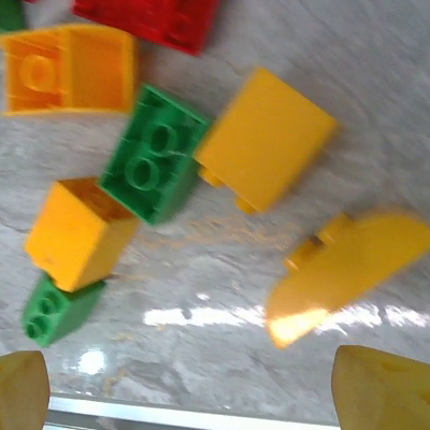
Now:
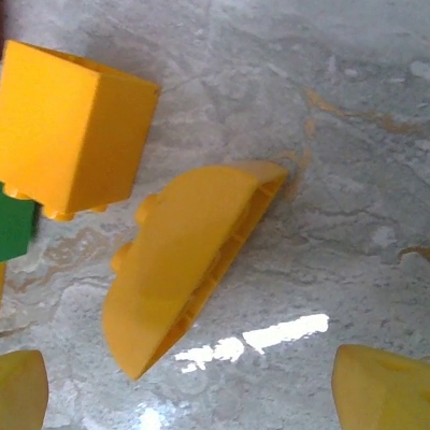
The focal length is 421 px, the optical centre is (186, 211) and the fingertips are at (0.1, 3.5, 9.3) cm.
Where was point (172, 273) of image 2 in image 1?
[349, 286]
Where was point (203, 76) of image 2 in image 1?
[384, 131]
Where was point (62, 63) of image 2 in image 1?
[302, 100]
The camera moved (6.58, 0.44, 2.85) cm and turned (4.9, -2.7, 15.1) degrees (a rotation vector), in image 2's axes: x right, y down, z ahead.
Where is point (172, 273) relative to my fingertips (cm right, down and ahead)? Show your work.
Same point in image 1: (349, 286)
Lens distortion: small
With the camera's turn undone = (349, 286) rotated by (-4.9, 2.7, -15.1) degrees = (394, 276)
Disparity in x = 394 - 172 = 222 px
Pixels from centre = 394 - 186 = 208 px
Depth = (focal length × move right - pixels from centre × move ahead) / disparity = (421 × 6.58 - 208 × 2.85) / 222 = (2770.18 - 592.8) / 222 = 2177.38 / 222 = 9.8 cm
Right of the camera = (x - centre x) × depth / focal length = (172 - 186) × 9.8 / 421 = -0.3 cm
Down from the camera = (y - centre y) × depth / focal length = (273 - 211) × 9.8 / 421 = 1.4 cm
From the fingertips = (right, down, depth) - fingertips = (-0.3, 1.4, 9.8) - (0.1, 3.5, 9.3) = (-0.4, -2.1, 0.5) cm
Is that point where the fingertips would close? maybe
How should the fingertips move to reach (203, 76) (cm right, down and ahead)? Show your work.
Same point in image 1: (384, 131)
Lens distortion: small
With the camera's turn undone = (384, 131) rotated by (-4.9, 2.7, -15.1) degrees = (381, 115)
Disparity in x = 381 - 203 = 178 px
Pixels from centre = 381 - 186 = 195 px
Depth = (focal length × move right - pixels from centre × move ahead) / disparity = (421 × 6.58 - 195 × 2.85) / 178 = (2770.18 - 555.75) / 178 = 2214.43 / 178 = 12.4 cm
Right of the camera = (x - centre x) × depth / focal length = (203 - 186) × 12.4 / 421 = 0.5 cm
Down from the camera = (y - centre y) × depth / focal length = (76 - 211) × 12.4 / 421 = -4.0 cm
From the fingertips = (right, down, depth) - fingertips = (0.5, -4.0, 12.4) - (0.1, 3.5, 9.3) = (0.4, -7.5, 3.1) cm
Is that point where the fingertips would close? no
